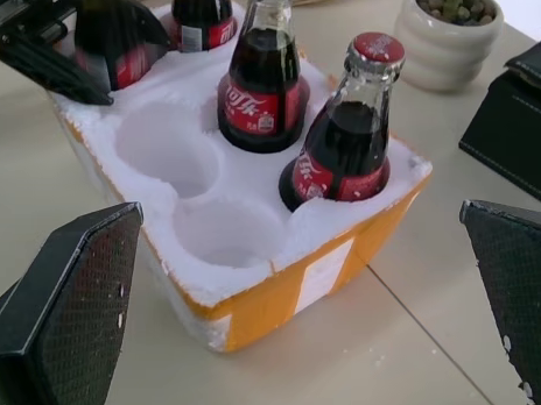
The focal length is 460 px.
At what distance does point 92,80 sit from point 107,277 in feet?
0.857

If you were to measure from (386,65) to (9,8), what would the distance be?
0.235 m

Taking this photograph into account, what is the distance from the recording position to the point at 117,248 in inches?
3.36

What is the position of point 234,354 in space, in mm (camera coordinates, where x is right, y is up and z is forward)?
(-25, -105, 319)

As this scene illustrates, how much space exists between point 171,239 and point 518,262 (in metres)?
0.192

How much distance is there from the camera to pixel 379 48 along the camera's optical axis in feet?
0.736

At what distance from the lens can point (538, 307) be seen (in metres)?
0.078

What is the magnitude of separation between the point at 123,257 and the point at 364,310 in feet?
0.949

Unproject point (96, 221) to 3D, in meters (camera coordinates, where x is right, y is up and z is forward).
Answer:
(-0.032, -0.004, 0.082)

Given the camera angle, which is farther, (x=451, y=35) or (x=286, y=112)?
(x=451, y=35)

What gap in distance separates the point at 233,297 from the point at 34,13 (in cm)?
22.8

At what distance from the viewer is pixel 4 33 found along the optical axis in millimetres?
275

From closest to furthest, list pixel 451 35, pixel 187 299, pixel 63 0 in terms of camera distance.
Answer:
pixel 187 299 → pixel 63 0 → pixel 451 35

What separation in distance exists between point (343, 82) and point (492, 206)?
0.156 meters

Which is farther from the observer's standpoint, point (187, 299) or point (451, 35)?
point (451, 35)

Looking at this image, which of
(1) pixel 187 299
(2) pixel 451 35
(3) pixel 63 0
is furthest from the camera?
(2) pixel 451 35

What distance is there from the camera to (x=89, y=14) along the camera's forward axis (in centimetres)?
28.2

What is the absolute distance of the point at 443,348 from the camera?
13.45 inches

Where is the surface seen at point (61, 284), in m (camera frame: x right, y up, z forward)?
(-0.030, -0.012, 0.064)

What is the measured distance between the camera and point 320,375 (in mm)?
319

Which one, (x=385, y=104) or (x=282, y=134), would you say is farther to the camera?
(x=282, y=134)

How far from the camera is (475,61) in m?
0.472

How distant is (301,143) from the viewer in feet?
1.083
